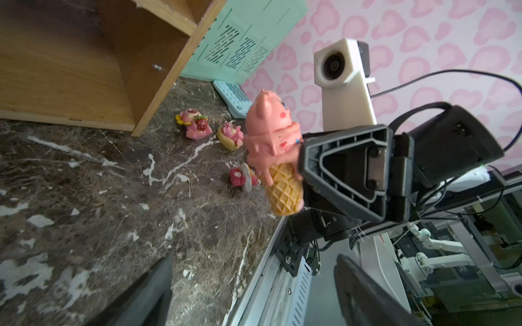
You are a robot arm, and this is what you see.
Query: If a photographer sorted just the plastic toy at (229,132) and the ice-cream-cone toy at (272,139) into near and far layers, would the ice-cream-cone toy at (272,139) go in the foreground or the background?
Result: the foreground
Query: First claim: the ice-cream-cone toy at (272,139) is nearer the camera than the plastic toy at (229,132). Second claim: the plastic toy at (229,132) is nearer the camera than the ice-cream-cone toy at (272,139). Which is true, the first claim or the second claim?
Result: the first claim
